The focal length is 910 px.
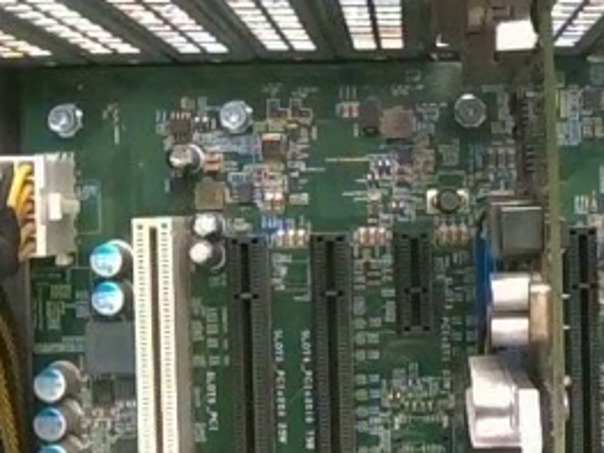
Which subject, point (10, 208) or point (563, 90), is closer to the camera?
point (10, 208)

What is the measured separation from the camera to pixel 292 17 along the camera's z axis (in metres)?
0.183

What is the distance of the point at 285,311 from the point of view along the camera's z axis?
0.233m

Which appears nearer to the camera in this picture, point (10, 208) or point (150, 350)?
point (10, 208)

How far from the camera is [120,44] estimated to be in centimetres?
21.3

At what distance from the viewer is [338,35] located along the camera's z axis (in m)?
0.201

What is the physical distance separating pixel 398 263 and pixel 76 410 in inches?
3.46

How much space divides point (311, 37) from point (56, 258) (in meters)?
0.088

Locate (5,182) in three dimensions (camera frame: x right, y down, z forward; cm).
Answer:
(-6.4, -1.0, 21.4)

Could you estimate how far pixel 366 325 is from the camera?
23.1cm

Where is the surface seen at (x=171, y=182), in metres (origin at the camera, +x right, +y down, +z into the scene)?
(-0.032, -0.011, 0.237)

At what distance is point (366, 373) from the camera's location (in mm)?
231

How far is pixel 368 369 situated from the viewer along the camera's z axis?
231mm

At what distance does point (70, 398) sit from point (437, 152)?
0.361 feet

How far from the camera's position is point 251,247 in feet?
0.756

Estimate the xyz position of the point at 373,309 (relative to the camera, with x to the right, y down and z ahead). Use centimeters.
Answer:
(1.8, 2.1, 23.1)

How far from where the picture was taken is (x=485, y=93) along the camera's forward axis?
0.742 ft

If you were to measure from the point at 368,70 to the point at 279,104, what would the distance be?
0.024 metres

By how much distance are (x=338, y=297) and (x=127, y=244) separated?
0.054 meters

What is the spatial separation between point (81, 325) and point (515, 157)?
0.383ft
